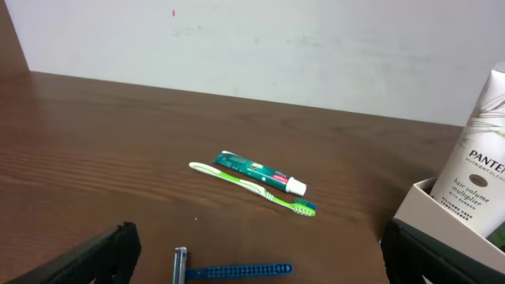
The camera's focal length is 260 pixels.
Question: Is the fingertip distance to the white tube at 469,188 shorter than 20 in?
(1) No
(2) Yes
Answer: 2

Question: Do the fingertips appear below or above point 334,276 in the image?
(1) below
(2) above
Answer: 2

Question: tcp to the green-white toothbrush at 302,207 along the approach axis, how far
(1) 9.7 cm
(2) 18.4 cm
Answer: 2

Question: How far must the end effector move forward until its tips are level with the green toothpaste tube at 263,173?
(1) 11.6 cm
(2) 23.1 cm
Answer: 2

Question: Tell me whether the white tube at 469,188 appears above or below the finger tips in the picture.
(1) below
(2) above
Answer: 2

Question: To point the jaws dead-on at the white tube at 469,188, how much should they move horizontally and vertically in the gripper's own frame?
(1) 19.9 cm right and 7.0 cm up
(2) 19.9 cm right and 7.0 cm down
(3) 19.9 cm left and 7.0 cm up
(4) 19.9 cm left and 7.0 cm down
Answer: 2

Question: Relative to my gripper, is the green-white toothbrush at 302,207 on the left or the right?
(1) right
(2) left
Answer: 1

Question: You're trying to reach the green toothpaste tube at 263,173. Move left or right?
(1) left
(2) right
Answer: 2

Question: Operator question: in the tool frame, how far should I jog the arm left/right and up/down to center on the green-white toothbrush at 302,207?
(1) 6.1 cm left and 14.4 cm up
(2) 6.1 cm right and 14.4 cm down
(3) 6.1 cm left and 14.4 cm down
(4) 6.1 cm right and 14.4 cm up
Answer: 2

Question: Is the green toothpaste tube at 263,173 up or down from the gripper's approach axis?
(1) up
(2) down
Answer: 2

